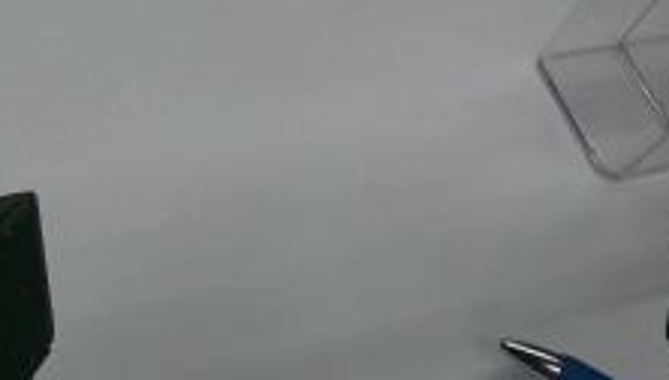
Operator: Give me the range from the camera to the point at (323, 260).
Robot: 19.9 centimetres
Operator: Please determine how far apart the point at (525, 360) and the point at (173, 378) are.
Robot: 9.8 centimetres
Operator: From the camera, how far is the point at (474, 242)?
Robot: 21.4 centimetres
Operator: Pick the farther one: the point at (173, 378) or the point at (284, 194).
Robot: the point at (284, 194)
